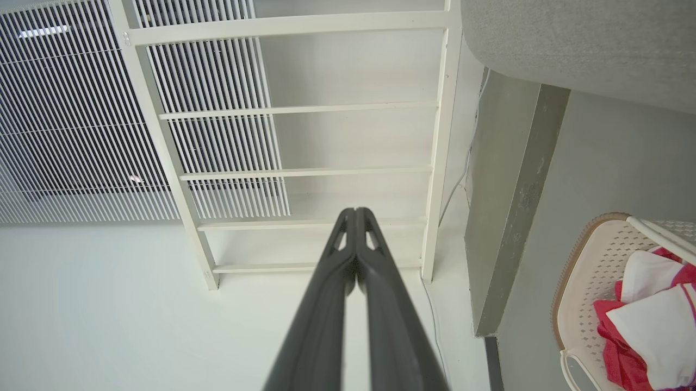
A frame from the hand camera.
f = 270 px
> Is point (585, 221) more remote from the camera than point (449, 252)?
No
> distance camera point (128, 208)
1113 mm
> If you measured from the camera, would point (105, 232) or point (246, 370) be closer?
Point (246, 370)
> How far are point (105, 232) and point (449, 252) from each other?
1477 mm
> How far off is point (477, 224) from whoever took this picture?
936 mm
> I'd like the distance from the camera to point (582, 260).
422 mm
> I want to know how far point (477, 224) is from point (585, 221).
394 mm
